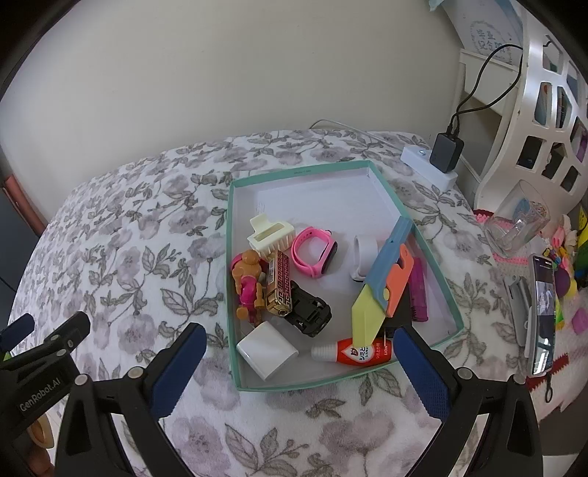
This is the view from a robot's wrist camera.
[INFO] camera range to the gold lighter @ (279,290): 20.9cm
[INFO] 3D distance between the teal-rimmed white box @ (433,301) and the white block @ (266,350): 19.3cm
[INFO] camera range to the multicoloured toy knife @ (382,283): 17.6cm
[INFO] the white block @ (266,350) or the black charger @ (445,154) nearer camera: the white block
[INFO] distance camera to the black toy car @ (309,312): 19.8cm
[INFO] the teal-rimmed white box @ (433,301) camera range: 22.6cm
